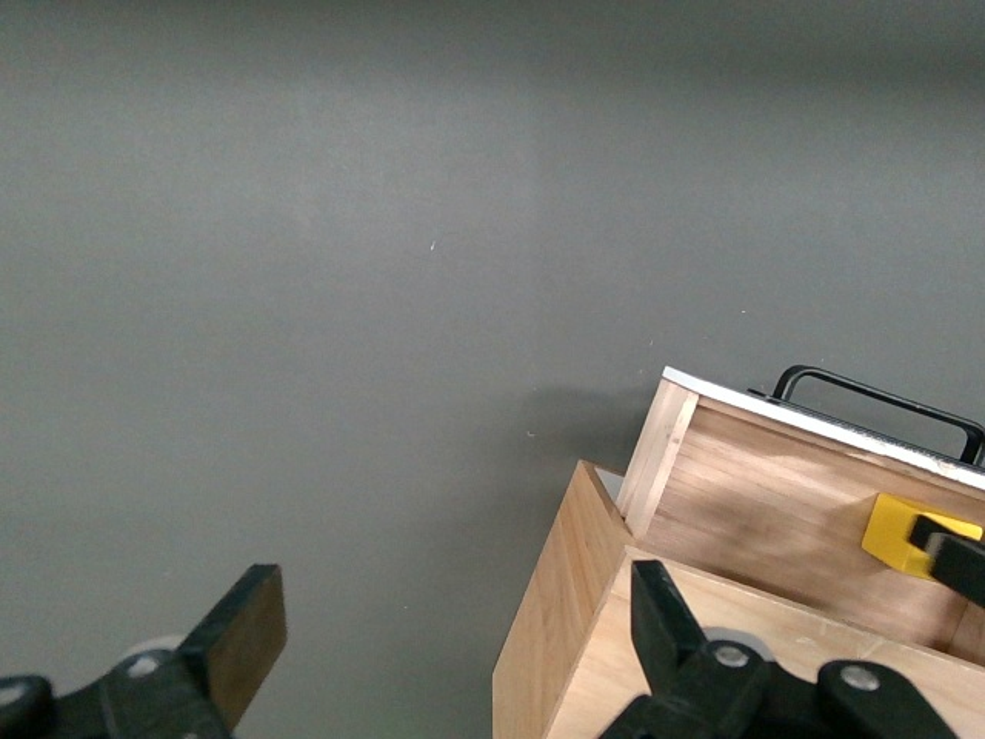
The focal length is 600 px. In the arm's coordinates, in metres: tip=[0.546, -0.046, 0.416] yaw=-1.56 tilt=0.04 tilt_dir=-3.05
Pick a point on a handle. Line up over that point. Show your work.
Handle: pixel (794, 373)
Where the gripper would land: (485, 382)
Error right in the image ~ 0.247 m
Error up in the image ~ 0.018 m
Image right, in the arm's axes = (cos(yaw), sin(yaw)) = (cos(-1.56), sin(-1.56)) = (0.011, -1.000)
Image up, in the arm's axes = (-sin(yaw), cos(yaw)) = (1.000, 0.011)
Move = error right * image right + error up * image up = 0.247 * (0.011, -1.000) + 0.018 * (1.000, 0.011) = (0.021, -0.247) m
New position = tip + move = (0.546, -0.046) + (0.021, -0.247) = (0.567, -0.293) m
Distance to move = sqrt(0.021**2 + (-0.247)**2) = 0.248 m
Already lined up (within 0.02 m)? 0.248 >= 0.02, so no
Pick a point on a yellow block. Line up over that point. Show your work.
Yellow block: pixel (894, 514)
Where the gripper would land: (485, 382)
Error right in the image ~ 0.323 m
Error up in the image ~ -0.094 m
Image right, in the arm's axes = (cos(yaw), sin(yaw)) = (cos(-1.56), sin(-1.56)) = (0.011, -1.000)
Image up, in the arm's axes = (-sin(yaw), cos(yaw)) = (1.000, 0.011)
Move = error right * image right + error up * image up = 0.323 * (0.011, -1.000) + (-0.094) * (1.000, 0.011) = (-0.090, -0.324) m
New position = tip + move = (0.546, -0.046) + (-0.090, -0.324) = (0.456, -0.370) m
Distance to move = sqrt((-0.090)**2 + (-0.324)**2) = 0.336 m
Already lined up (within 0.02 m)? 0.336 >= 0.02, so no
